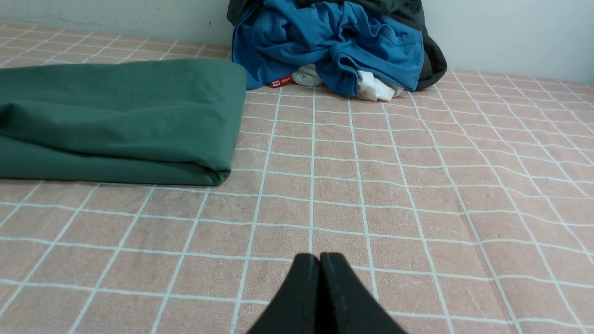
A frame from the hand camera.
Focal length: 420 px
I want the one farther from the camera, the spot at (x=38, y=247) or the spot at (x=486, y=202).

spot at (x=486, y=202)

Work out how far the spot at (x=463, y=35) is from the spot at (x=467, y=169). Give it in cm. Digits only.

33.9

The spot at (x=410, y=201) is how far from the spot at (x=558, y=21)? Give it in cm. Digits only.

48.9

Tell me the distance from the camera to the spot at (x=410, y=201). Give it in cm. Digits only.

40.2

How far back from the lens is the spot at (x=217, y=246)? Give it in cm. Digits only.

32.6

